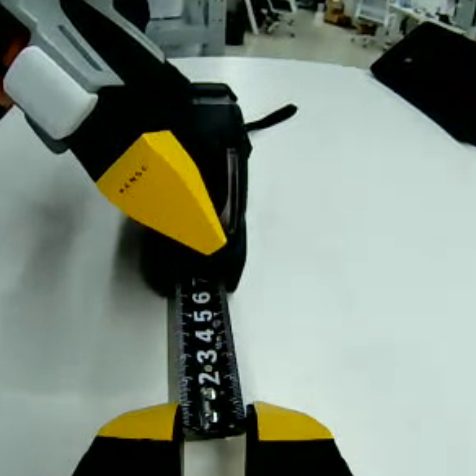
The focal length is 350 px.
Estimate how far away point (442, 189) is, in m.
0.25
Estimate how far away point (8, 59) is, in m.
0.10
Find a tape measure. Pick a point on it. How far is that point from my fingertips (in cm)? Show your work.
Where the fingertips would meet: at (226, 393), depth ≈ 12.5 cm
Tape measure: at (206, 364), depth ≈ 12.1 cm
Ahead = object depth − fingertip depth = 12.1 − 12.5 = -0.4 cm
Right of the fingertips ≈ -0.8 cm
Down from the fingertips ≈ -1.4 cm
Distance = √(ahead² + right² + down²) = √((-0.4)² + (-0.8)² + (-1.4)²) = 1.7 cm
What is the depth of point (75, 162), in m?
0.26
